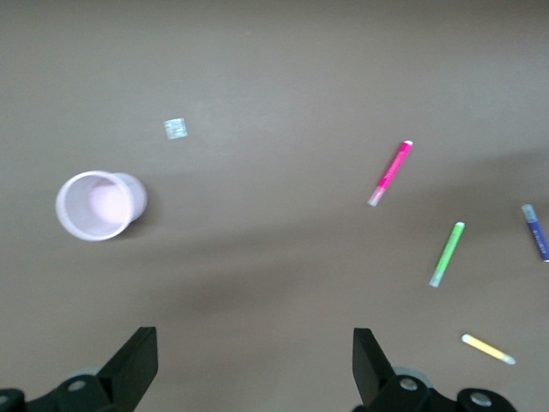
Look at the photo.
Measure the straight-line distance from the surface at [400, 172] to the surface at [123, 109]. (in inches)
~18.3 in
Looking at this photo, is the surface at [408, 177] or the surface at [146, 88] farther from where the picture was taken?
the surface at [408, 177]
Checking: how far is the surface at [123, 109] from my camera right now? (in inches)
~19.6 in
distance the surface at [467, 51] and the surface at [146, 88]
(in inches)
~21.3 in
